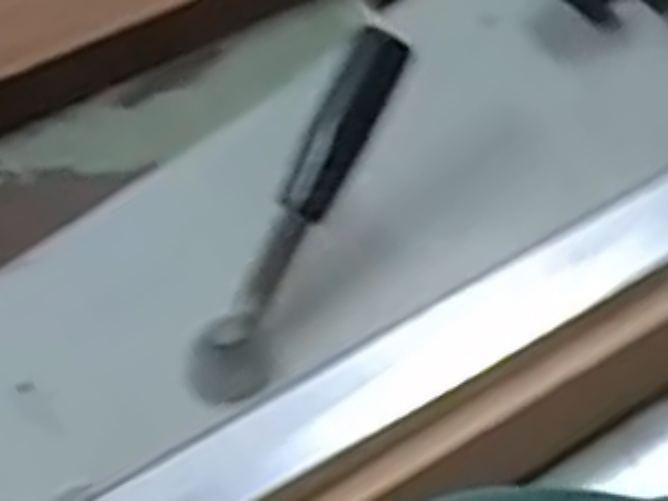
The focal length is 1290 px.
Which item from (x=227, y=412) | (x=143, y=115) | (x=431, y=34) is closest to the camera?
(x=227, y=412)

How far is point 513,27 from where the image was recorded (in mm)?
610

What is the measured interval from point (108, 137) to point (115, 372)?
0.589ft

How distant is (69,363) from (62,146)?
17.3 cm

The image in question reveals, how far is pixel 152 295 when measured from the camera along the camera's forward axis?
0.53 m

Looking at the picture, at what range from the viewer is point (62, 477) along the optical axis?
48.6 cm

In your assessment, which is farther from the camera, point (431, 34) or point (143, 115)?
point (143, 115)

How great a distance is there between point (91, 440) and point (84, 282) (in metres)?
0.07

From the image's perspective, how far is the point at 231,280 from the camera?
1.764 ft

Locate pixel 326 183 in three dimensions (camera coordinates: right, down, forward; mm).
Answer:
(-3, -26, 505)

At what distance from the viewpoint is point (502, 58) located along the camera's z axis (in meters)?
0.60

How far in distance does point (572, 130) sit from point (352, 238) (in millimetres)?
119

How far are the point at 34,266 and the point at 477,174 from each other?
0.20 metres

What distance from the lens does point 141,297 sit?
533 millimetres

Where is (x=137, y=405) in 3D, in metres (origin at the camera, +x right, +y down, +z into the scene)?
(-0.076, 0.060, 0.503)

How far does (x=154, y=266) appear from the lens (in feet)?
1.78

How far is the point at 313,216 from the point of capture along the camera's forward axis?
1.654 ft

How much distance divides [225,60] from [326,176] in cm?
20.0

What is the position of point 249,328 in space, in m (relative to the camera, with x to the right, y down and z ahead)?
(-0.032, 0.030, 0.497)

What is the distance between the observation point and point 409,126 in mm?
574

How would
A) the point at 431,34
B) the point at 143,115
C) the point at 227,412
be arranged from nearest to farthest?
1. the point at 227,412
2. the point at 431,34
3. the point at 143,115

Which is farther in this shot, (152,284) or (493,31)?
(493,31)
